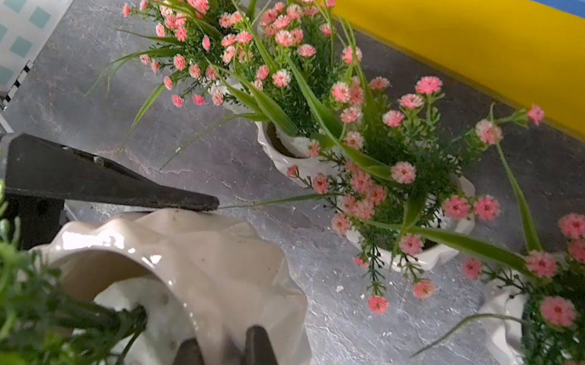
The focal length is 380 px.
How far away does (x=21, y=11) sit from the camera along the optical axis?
552 millimetres

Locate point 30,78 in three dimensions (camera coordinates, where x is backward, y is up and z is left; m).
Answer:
(-0.536, 0.157, 0.425)

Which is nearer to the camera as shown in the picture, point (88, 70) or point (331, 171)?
point (331, 171)

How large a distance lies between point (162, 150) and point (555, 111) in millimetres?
370

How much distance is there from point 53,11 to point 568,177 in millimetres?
741

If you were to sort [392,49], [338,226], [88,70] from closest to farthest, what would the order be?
[338,226] → [392,49] → [88,70]

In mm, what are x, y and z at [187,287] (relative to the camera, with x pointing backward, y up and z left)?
(-97, -25, 28)

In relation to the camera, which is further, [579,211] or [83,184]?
[579,211]

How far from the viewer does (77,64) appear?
0.512 m

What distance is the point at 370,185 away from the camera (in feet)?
0.701

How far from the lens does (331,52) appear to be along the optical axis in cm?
23.5

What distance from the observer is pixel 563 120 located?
335 mm

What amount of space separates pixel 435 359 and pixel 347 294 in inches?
2.95

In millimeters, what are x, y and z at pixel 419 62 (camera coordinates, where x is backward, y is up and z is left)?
(-378, 105, -113)

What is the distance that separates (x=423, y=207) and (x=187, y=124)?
0.304m

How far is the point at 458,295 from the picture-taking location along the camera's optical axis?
1.104ft

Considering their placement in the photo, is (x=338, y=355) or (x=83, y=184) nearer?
(x=83, y=184)

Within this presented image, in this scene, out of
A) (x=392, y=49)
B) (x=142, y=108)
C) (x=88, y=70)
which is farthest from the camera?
(x=88, y=70)

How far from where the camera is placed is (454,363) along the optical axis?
0.329 m

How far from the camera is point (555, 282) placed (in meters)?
0.195

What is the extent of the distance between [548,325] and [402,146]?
9.1 cm

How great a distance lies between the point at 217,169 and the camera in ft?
1.358

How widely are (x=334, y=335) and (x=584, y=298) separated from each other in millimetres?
199
